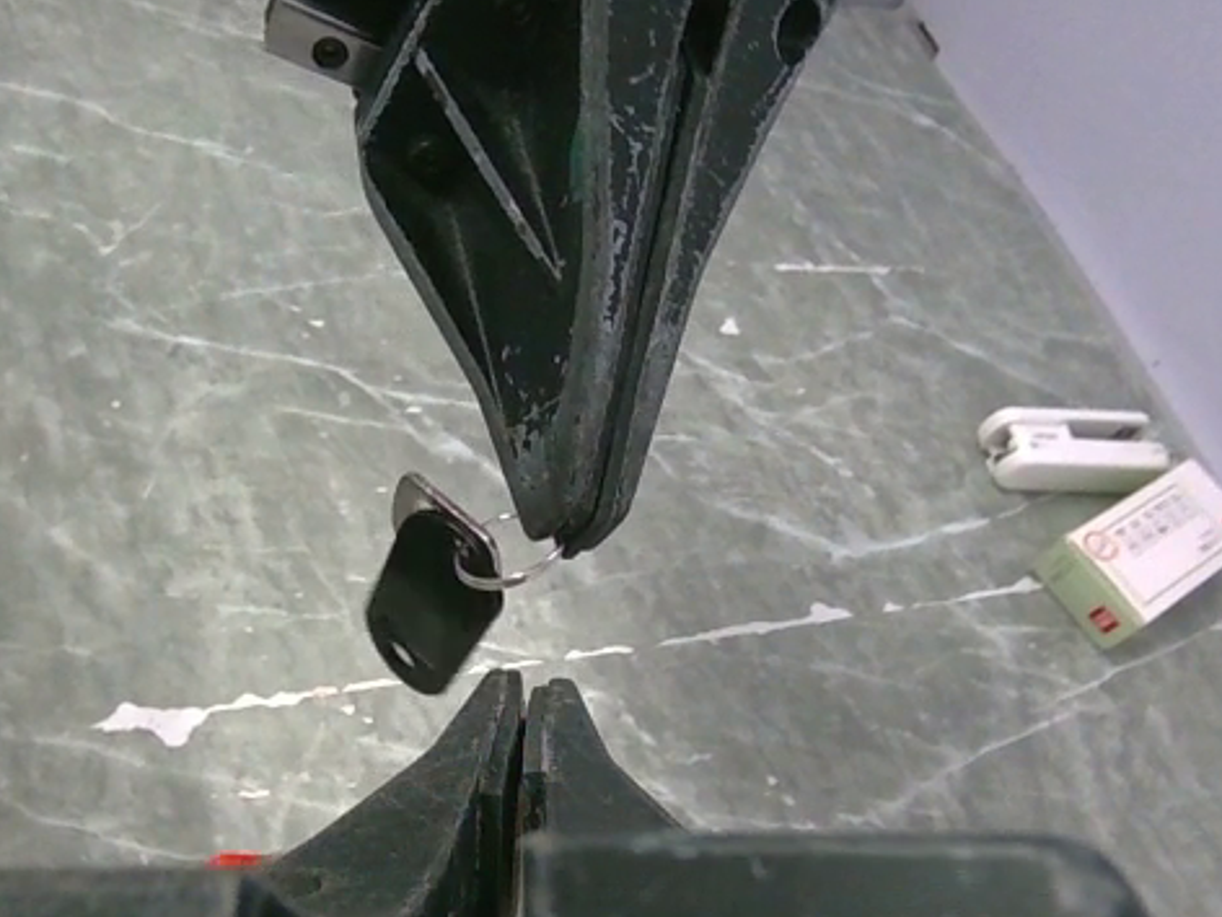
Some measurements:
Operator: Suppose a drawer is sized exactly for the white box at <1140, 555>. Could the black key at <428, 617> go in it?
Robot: yes
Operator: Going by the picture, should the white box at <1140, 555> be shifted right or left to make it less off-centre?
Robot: left
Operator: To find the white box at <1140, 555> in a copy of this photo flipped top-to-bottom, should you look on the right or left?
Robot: right
